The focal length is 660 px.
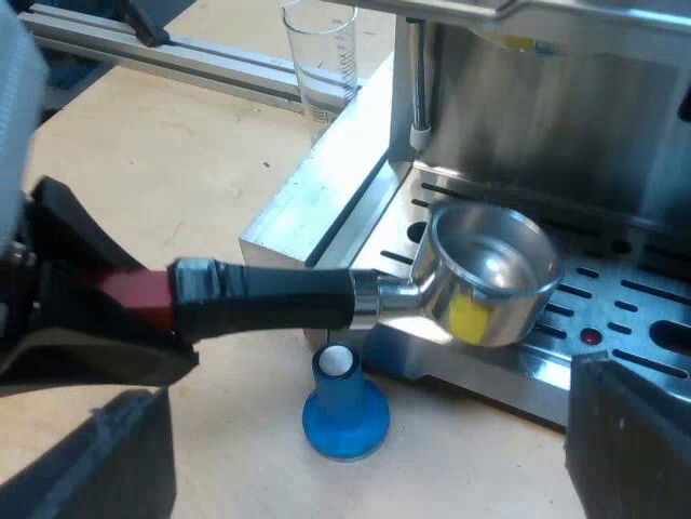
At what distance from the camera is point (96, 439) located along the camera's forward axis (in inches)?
3.33

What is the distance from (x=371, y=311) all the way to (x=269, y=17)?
0.52 m

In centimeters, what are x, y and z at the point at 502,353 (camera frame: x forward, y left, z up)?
(34.9, -7.8, -4.3)

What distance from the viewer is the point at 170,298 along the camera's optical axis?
9.79 inches

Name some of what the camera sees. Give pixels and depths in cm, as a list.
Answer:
- espresso machine (561, 97): 36.3 cm
- handle (271, 297): 25.6 cm

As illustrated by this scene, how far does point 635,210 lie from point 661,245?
26mm

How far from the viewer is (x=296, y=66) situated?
0.50 metres

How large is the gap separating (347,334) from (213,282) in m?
0.15

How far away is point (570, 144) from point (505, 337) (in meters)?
0.16

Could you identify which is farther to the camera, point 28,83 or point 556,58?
point 556,58

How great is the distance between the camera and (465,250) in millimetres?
304

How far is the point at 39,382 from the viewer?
23.1 centimetres

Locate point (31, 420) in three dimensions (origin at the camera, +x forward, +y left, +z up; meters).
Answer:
(0.406, 0.197, -0.091)

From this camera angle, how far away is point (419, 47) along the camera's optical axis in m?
0.37

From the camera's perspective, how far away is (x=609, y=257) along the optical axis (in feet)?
1.25

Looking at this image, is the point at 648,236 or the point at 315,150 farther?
the point at 315,150

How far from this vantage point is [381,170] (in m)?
0.45

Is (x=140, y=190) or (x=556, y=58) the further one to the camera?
(x=140, y=190)
